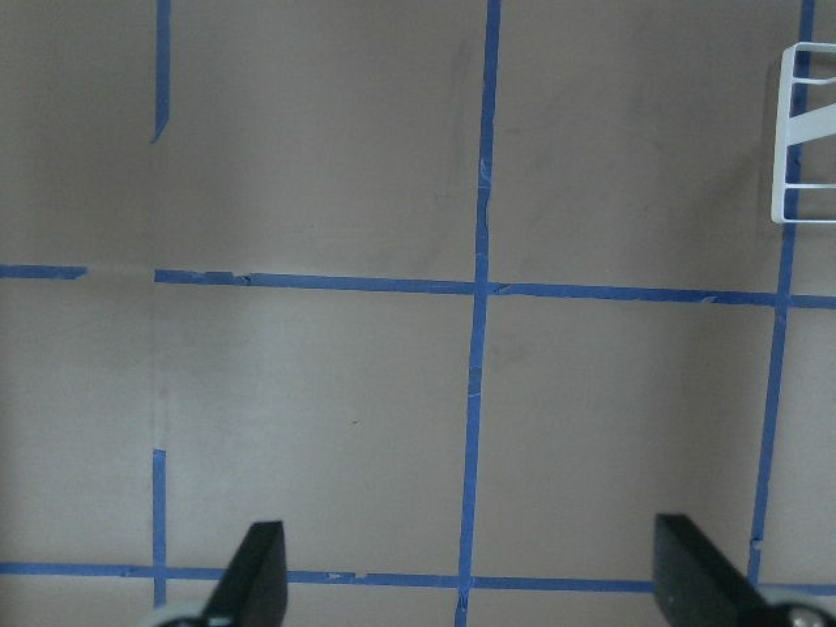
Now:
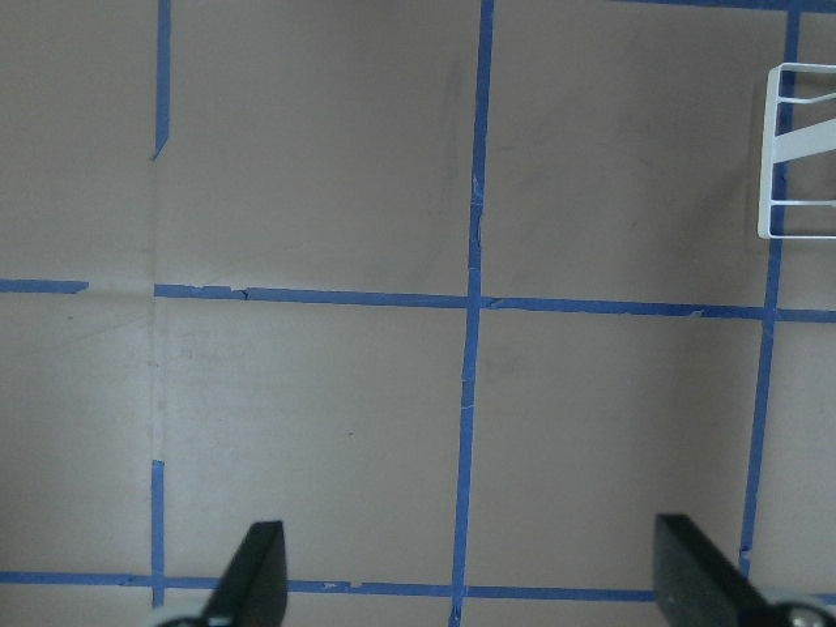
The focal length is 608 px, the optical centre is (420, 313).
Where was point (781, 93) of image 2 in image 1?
[796, 73]
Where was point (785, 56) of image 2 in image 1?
[800, 35]
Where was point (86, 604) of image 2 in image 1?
[87, 595]
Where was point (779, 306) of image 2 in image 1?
[792, 292]
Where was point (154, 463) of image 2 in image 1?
[155, 452]
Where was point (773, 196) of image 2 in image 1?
[787, 179]
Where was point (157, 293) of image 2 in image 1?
[158, 278]
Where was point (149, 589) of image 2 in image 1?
[151, 580]
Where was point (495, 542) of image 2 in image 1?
[502, 533]
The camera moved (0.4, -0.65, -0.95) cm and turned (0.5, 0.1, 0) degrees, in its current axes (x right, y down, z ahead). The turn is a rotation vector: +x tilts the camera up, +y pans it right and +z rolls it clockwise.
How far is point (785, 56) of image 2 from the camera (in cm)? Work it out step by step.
Same point in image 1: (800, 35)
Lens distortion: small
Without the rotation = (800, 35) rotated by (-0.5, -0.1, 0) degrees = (797, 42)
Shift in y = 42 − 56 = -14 px
Pixels from centre = 42 − 313 = -271 px
Depth = (focal length × move down − pixels from centre × move ahead) / shift = (608 × (-0.65) − (-271) × (-0.95)) / (-14) = (-395.2 − 257.45) / (-14) = -652.65 / (-14) = 46.6 cm
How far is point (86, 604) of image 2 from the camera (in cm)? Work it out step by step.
Same point in image 1: (87, 595)
Lens distortion: small
Without the rotation = (87, 595) rotated by (-0.5, -0.1, 0) degrees = (84, 602)
Shift in x = 84 − 86 = -2 px, too small to triangulate
Estimated depth ≈ 49.8 cm
